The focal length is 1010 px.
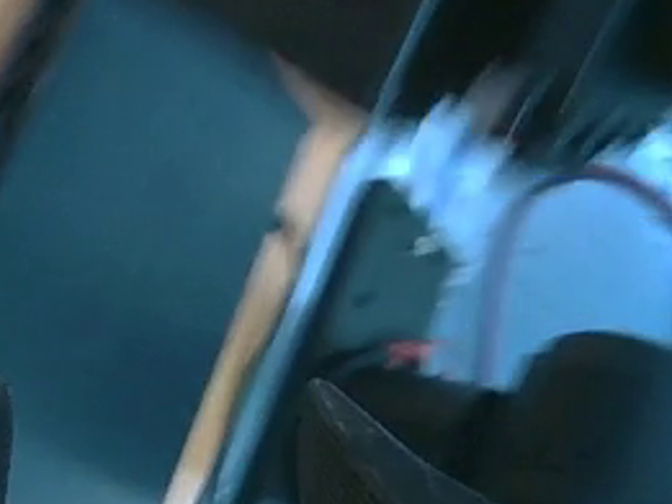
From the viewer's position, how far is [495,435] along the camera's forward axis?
311 millimetres

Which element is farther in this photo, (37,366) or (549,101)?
(37,366)

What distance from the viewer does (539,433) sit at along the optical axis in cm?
30.0

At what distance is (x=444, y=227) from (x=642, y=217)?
9.25 inches

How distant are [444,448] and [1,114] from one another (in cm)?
17.7

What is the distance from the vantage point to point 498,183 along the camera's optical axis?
48.1 centimetres

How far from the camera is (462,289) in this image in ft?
1.51

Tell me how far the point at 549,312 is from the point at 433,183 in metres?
0.14

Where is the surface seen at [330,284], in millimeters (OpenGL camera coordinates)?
(-3, -12, -382)

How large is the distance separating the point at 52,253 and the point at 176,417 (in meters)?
0.07

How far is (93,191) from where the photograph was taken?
255 millimetres

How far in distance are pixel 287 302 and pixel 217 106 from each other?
101mm

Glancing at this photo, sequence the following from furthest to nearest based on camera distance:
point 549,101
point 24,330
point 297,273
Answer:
point 297,273, point 24,330, point 549,101

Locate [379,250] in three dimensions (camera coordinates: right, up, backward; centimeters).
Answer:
(1.6, 0.0, -39.8)

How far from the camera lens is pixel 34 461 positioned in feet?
0.81

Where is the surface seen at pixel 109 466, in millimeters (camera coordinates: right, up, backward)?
(-62, -59, -269)

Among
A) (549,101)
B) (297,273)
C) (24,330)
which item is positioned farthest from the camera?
(297,273)

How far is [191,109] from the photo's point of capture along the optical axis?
28.2 cm

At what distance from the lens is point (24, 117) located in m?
0.24

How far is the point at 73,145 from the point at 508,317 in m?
0.30

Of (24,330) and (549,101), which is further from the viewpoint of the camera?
(24,330)

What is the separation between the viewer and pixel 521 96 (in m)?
0.17
